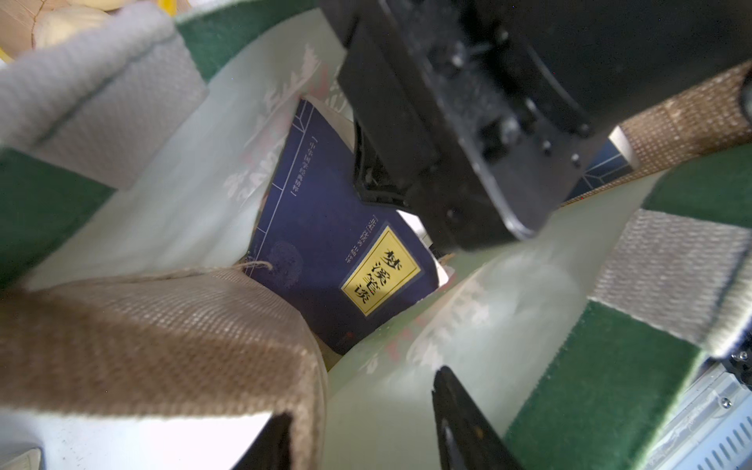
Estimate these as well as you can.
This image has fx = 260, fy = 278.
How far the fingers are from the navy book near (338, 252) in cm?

About 10 centimeters.

